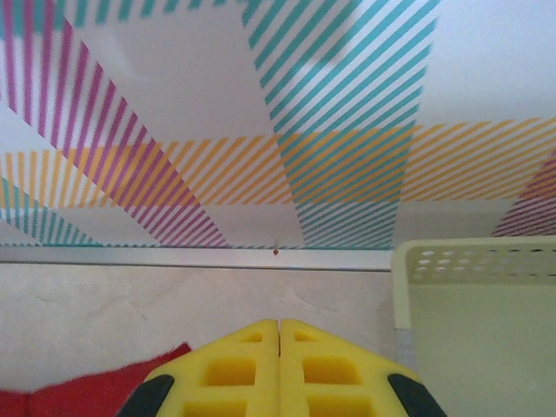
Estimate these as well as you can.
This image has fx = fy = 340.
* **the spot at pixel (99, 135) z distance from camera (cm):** 24.3
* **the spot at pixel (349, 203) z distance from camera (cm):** 29.1
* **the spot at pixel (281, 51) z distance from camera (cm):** 17.2
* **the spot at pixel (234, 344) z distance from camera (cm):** 7.6
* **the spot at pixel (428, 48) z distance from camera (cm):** 16.2
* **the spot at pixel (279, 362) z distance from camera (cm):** 6.8
